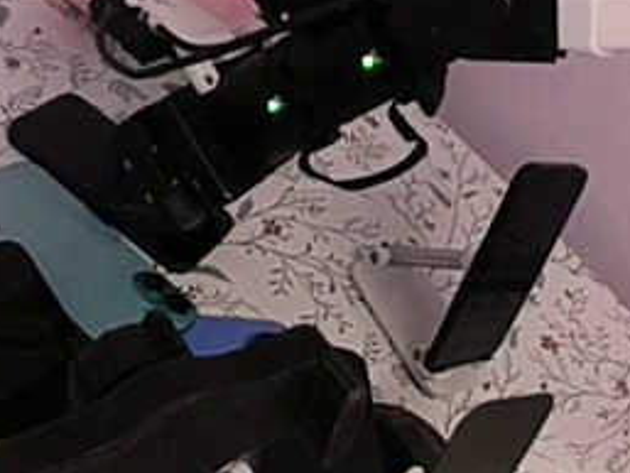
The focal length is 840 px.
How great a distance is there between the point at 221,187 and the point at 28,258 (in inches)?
4.17

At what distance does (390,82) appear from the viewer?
0.388 metres

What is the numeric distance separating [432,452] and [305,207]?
21.3 cm

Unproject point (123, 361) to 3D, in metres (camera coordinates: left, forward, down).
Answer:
(0.038, 0.161, 0.025)

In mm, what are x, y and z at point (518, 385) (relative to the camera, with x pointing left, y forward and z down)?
(-143, 570, 105)

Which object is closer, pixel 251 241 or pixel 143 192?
pixel 143 192

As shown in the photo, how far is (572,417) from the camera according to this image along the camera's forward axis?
57.5 cm

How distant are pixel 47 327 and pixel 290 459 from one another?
0.455 ft

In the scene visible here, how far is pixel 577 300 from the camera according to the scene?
2.269ft

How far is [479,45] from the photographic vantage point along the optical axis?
1.149 feet

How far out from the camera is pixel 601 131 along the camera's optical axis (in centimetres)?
75.1

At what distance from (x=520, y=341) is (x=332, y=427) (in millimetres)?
464

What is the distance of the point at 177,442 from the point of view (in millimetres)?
156

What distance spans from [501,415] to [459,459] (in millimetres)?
30

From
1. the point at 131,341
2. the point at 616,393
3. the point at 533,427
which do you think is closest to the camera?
the point at 131,341

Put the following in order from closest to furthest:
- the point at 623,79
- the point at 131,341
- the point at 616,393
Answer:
the point at 131,341, the point at 616,393, the point at 623,79

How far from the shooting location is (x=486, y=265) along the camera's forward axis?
1.569ft

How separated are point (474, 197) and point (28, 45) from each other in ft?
1.294

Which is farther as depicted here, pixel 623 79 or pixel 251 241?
pixel 623 79

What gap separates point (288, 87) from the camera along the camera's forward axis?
407mm

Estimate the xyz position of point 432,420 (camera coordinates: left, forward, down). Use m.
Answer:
(-0.072, 0.504, 0.113)

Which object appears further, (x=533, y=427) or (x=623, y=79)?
(x=623, y=79)

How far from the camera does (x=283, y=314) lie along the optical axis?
1.662 feet
